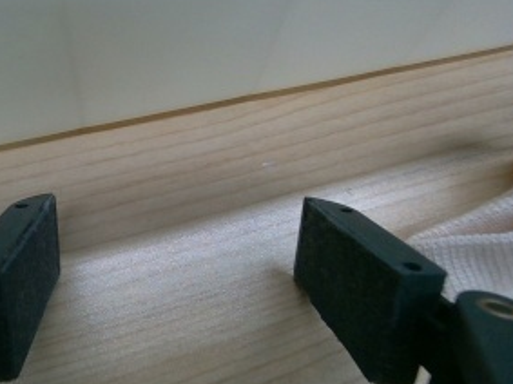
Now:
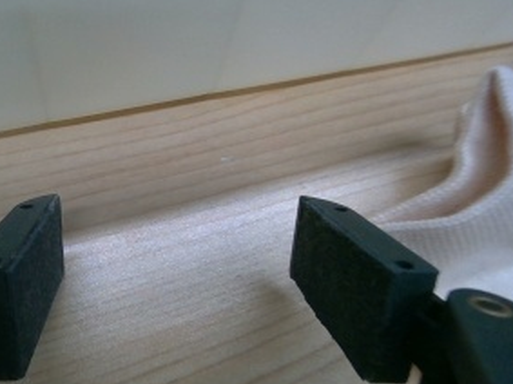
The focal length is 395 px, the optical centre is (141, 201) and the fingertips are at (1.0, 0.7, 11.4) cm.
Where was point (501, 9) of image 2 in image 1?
out of view
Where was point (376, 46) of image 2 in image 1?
[428, 40]
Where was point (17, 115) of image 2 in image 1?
[51, 120]
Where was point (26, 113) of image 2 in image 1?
[61, 118]
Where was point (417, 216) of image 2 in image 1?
[486, 229]
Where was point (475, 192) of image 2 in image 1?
out of view
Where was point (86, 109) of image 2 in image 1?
[122, 113]
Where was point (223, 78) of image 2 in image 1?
[265, 79]
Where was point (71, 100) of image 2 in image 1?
[107, 104]
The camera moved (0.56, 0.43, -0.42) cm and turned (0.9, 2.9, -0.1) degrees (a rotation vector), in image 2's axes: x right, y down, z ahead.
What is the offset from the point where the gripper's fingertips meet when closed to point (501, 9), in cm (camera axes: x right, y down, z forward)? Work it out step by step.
Match in image 1: out of view, so can't triangulate
Estimated depth ~ 14.6 cm
Right of the camera = (x - centre x) * depth / focal length = (501 - 141) * 14.6 / 395 = 13.3 cm
Down from the camera = (y - centre y) * depth / focal length = (9 - 201) * 14.6 / 395 = -7.1 cm
Offset = (right, down, depth) - fingertips = (13.3, -7.1, 14.6) - (1.0, 0.7, 11.4) = (12.3, -7.8, 3.2) cm
Between the fingers? no
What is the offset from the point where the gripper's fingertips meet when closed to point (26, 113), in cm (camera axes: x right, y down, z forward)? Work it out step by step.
Match in image 1: (61, 118)
Lens distortion: small
With the camera's turn undone = (61, 118) rotated by (-0.9, -2.9, 0.1) degrees = (40, 123)
Disparity in x = 40 - 26 = 14 px
Pixels from centre = 40 - 141 = -101 px
Depth = (focal length * move right - pixels from centre * move ahead) / disparity = (395 * 0.56 - (-101) * (-0.42)) / 14 = (221.2 - 42.42) / 14 = 178.78 / 14 = 12.8 cm
Right of the camera = (x - centre x) * depth / focal length = (26 - 141) * 12.8 / 395 = -3.7 cm
Down from the camera = (y - centre y) * depth / focal length = (113 - 201) * 12.8 / 395 = -2.9 cm
Offset = (right, down, depth) - fingertips = (-3.7, -2.9, 12.8) - (1.0, 0.7, 11.4) = (-4.7, -3.6, 1.4) cm
Between the fingers? no
